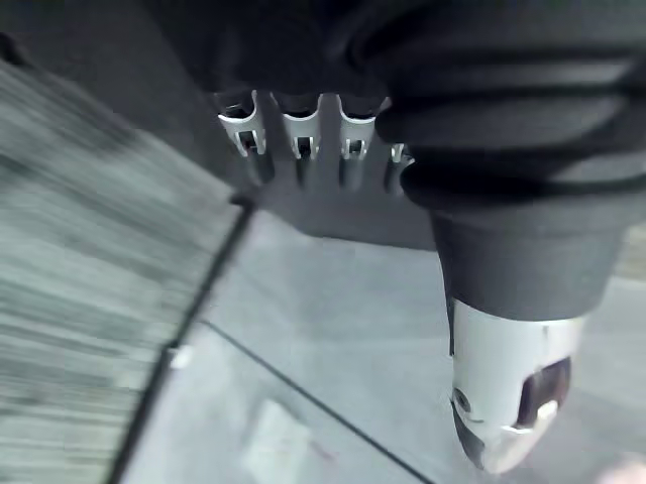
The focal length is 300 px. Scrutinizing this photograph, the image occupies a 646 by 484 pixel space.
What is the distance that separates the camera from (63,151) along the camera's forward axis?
0.51 meters

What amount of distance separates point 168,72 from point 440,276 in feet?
1.00

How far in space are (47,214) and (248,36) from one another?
24.50 inches

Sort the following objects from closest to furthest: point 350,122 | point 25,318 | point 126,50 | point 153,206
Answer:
point 350,122 → point 126,50 → point 25,318 → point 153,206

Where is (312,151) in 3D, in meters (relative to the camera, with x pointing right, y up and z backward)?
(-0.010, 0.052, -0.158)

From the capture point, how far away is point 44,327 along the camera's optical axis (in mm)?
526

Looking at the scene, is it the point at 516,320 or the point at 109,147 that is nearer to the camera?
the point at 516,320

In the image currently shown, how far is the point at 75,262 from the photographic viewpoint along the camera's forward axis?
54.3 cm

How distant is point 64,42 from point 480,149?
0.23m

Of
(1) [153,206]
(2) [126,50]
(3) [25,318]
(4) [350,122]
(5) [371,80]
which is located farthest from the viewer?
(1) [153,206]

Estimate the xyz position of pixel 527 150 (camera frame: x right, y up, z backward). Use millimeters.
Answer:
(33, 17, -52)

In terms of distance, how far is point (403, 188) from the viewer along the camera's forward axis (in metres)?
0.07

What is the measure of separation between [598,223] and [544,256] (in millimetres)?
10

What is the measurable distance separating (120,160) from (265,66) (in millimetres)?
628

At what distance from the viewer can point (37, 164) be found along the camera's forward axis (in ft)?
1.60

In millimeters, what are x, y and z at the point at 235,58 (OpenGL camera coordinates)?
(-24, 48, -78)

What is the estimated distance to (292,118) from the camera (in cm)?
13.5

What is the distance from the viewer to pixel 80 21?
15.5 cm

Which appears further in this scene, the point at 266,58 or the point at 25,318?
the point at 25,318

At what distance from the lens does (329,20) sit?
61 mm

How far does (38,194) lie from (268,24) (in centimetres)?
62.5

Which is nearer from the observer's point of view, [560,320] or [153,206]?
[560,320]

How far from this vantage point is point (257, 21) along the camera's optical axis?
0.07m
